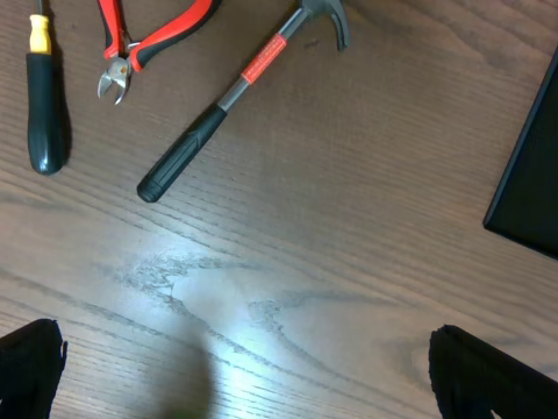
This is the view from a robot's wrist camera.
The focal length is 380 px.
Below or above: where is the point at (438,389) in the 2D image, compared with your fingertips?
below
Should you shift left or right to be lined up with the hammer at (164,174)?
left
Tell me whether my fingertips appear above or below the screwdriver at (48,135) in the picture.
below
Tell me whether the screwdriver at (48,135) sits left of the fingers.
yes
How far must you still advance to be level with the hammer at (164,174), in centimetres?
~17.1 centimetres
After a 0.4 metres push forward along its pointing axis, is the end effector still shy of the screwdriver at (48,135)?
no
